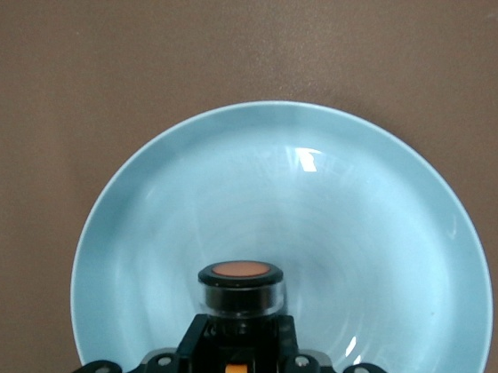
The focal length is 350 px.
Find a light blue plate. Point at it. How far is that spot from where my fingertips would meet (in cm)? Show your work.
Where the fingertips would meet: pixel (242, 347), depth ≈ 16.4 cm
Light blue plate: pixel (303, 188), depth ≈ 16.3 cm
Ahead = object depth − fingertip depth = 16.3 − 16.4 = -0.1 cm
Right of the fingertips ≈ 2.9 cm
Down from the fingertips ≈ -7.6 cm
Straight-line distance = √(ahead² + right² + down²) = √((-0.1)² + 2.9² + (-7.6)²) = 8.1 cm
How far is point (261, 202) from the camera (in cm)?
16.5
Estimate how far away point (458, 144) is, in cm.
15.9
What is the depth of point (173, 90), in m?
0.167
